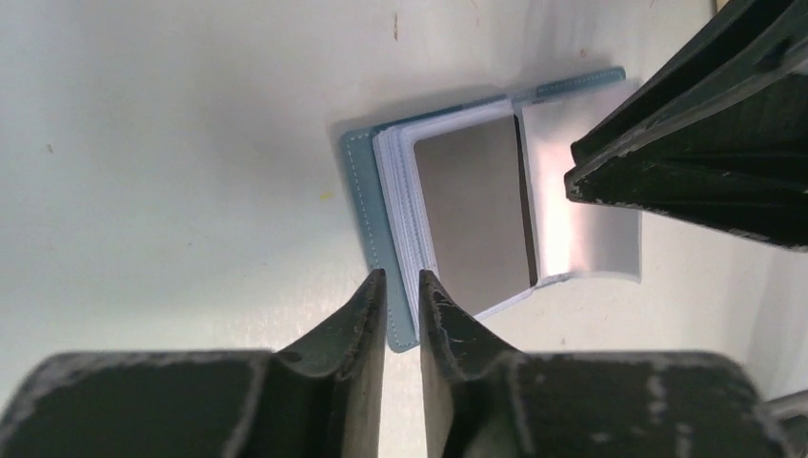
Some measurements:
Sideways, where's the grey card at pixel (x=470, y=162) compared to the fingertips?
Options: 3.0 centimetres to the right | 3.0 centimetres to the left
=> 3.0 centimetres to the right
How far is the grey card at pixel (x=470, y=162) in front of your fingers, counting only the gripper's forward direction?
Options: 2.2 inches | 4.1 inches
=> 2.2 inches
